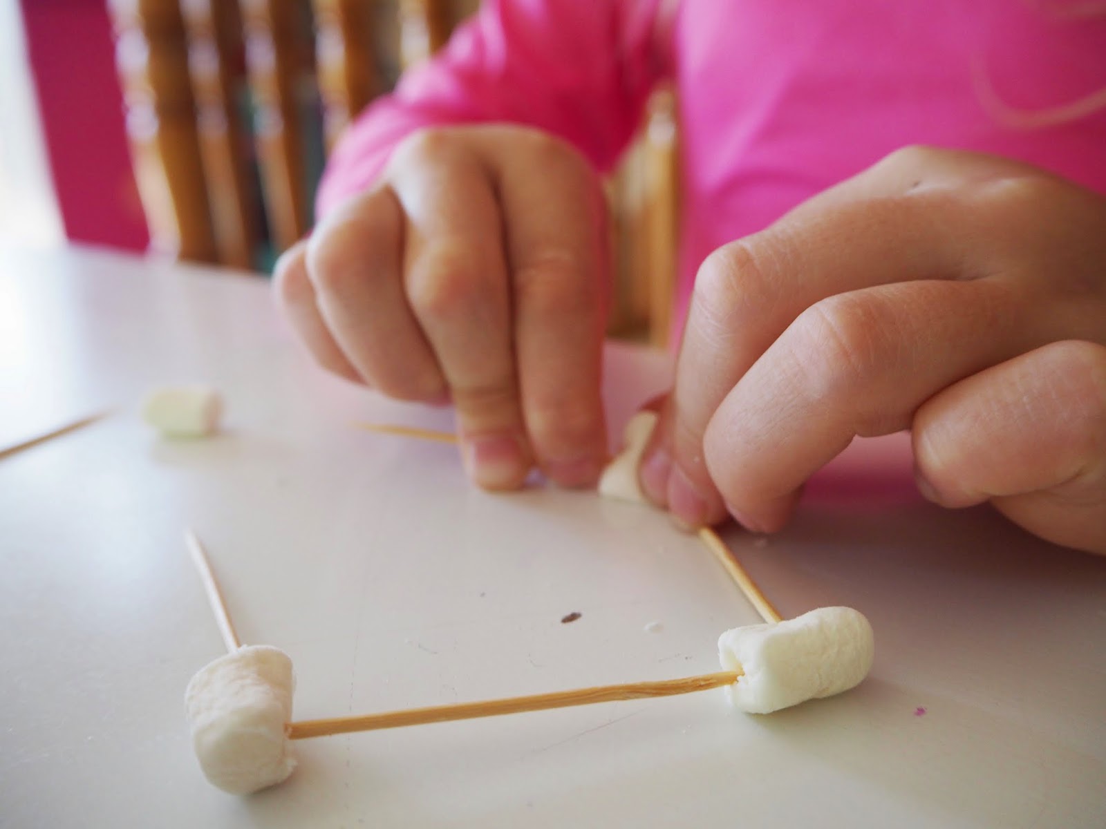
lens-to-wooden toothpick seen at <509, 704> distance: 11.7 cm
